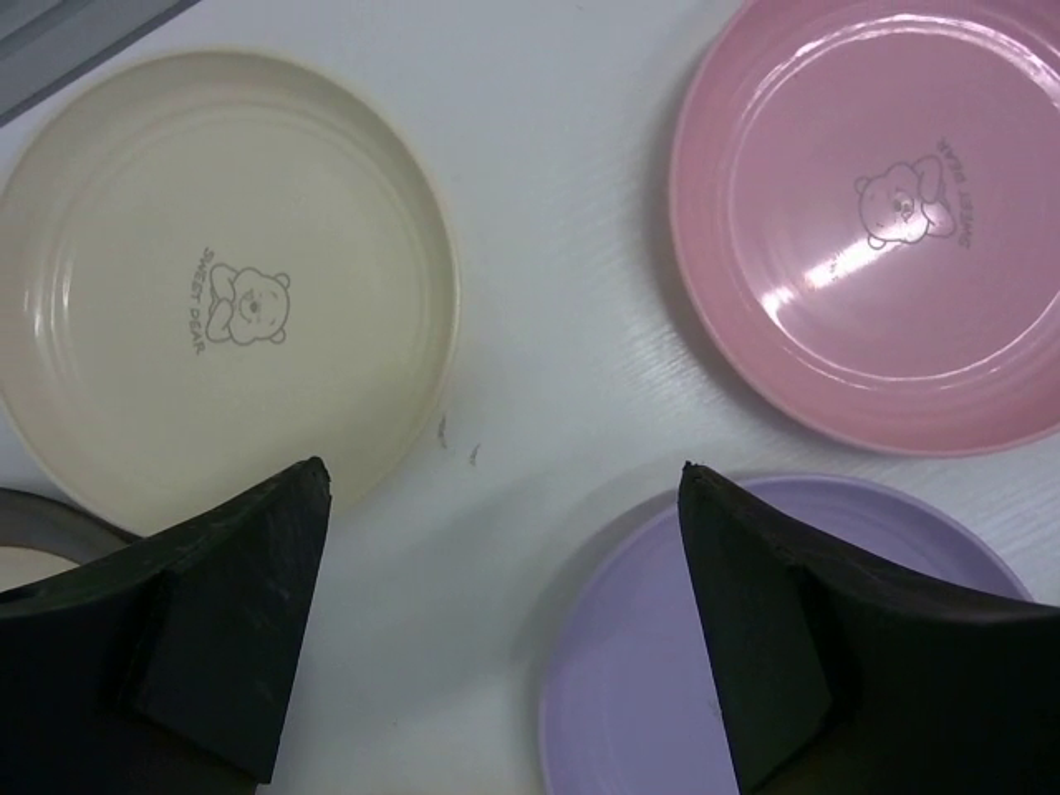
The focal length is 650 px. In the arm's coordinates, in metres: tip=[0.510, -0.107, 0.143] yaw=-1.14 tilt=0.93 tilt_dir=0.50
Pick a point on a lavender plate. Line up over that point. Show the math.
Lavender plate: pixel (638, 661)
Spot straight below the gripper: (544, 459)
Offset right in the picture ≈ 0.038 m
Offset up in the picture ≈ -0.085 m
Picture right, in the arm's axes = (cos(yaw), sin(yaw)) = (cos(-1.14), sin(-1.14)) = (0.418, -0.909)
Picture up, in the arm's axes = (-sin(yaw), cos(yaw)) = (0.909, 0.418)
Move = offset right * picture right + offset up * picture up = 0.038 * (0.418, -0.909) + (-0.085) * (0.909, 0.418) = (-0.061, -0.070) m
Goal = tip + move = (0.510, -0.107) + (-0.061, -0.070) = (0.449, -0.177) m
Length of the move = sqrt((-0.061)^2 + (-0.070)^2) = 0.093 m
Already lined up (within 0.02 m)? 0.093 >= 0.02, so no
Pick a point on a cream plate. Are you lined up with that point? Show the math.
Cream plate: pixel (222, 290)
Spot straight below the gripper: (544, 459)
Offset right in the picture ≈ -0.136 m
Offset up in the picture ≈ 0.072 m
Picture right, in the arm's axes = (cos(yaw), sin(yaw)) = (cos(-1.14), sin(-1.14)) = (0.418, -0.909)
Picture up, in the arm's axes = (-sin(yaw), cos(yaw)) = (0.909, 0.418)
Move = offset right * picture right + offset up * picture up = -0.136 * (0.418, -0.909) + 0.072 * (0.909, 0.418) = (0.009, 0.154) m
Goal = tip + move = (0.510, -0.107) + (0.009, 0.154) = (0.519, 0.047) m
Length of the move = sqrt(0.009^2 + 0.154^2) = 0.154 m
Lined up (within 0.02 m)? 0.154 >= 0.02, so no
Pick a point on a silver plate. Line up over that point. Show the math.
Silver plate: pixel (42, 527)
Spot straight below the gripper: (544, 459)
Offset right in the picture ≈ -0.205 m
Offset up in the picture ≈ -0.026 m
Picture right, in the arm's axes = (cos(yaw), sin(yaw)) = (cos(-1.14), sin(-1.14)) = (0.418, -0.909)
Picture up, in the arm's axes = (-sin(yaw), cos(yaw)) = (0.909, 0.418)
Move = offset right * picture right + offset up * picture up = -0.205 * (0.418, -0.909) + (-0.026) * (0.909, 0.418) = (-0.109, 0.175) m
Goal = tip + move = (0.510, -0.107) + (-0.109, 0.175) = (0.401, 0.068) m
Length of the move = sqrt((-0.109)^2 + 0.175^2) = 0.206 m
Already lined up (within 0.02 m)? 0.206 >= 0.02, so no
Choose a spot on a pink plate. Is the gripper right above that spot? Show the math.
Pink plate: pixel (878, 216)
Spot straight below the gripper: (544, 459)
Offset right in the picture ≈ 0.137 m
Offset up in the picture ≈ 0.097 m
Picture right, in the arm's axes = (cos(yaw), sin(yaw)) = (cos(-1.14), sin(-1.14)) = (0.418, -0.909)
Picture up, in the arm's axes = (-sin(yaw), cos(yaw)) = (0.909, 0.418)
Move = offset right * picture right + offset up * picture up = 0.137 * (0.418, -0.909) + 0.097 * (0.909, 0.418) = (0.145, -0.084) m
Goal = tip + move = (0.510, -0.107) + (0.145, -0.084) = (0.655, -0.191) m
Length of the move = sqrt(0.145^2 + (-0.084)^2) = 0.168 m
Lined up (within 0.02 m)? 0.168 >= 0.02, so no
